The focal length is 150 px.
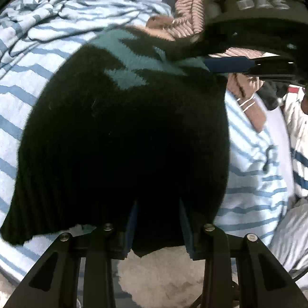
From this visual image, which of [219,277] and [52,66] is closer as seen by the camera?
[219,277]

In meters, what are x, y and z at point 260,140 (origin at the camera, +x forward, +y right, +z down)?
(0.279, 0.252, -0.035)

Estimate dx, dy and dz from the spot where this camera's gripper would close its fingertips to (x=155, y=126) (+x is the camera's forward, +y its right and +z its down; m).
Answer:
(0.015, 0.000, -0.069)

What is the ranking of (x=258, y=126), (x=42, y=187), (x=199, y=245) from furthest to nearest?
(x=258, y=126), (x=42, y=187), (x=199, y=245)

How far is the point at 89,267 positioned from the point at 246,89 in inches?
16.29

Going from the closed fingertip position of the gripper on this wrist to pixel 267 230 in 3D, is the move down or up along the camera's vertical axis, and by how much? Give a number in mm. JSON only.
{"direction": "down", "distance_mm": 114}

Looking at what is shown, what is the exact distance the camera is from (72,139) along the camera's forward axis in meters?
0.12

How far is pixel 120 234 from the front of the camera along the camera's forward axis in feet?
0.26

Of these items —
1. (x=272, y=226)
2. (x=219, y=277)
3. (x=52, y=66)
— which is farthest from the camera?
(x=272, y=226)

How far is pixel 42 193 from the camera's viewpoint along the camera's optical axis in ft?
0.35

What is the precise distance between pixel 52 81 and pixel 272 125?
539 millimetres

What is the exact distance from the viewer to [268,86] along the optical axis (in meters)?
0.33

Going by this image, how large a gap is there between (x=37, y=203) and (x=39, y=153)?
4.9 cm

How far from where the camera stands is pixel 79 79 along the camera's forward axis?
13.5 centimetres

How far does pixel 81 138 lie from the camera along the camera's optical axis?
0.421 feet

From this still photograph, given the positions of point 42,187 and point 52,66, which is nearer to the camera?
point 42,187

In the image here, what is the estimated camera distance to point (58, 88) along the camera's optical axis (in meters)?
0.12

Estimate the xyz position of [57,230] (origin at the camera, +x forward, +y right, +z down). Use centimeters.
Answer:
(11.6, -10.4, 8.0)

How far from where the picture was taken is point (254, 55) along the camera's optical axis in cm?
25.8

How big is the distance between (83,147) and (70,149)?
0.044 ft

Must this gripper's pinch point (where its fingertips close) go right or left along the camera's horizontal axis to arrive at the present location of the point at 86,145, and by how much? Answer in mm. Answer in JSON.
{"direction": "left", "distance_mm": 66}

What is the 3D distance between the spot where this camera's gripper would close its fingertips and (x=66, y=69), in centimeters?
17.9

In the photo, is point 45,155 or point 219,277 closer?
point 219,277

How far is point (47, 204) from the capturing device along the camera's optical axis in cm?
11.0

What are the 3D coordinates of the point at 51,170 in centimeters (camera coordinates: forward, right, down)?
(11.5, -9.9, 1.4)

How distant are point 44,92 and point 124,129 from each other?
0.343 ft
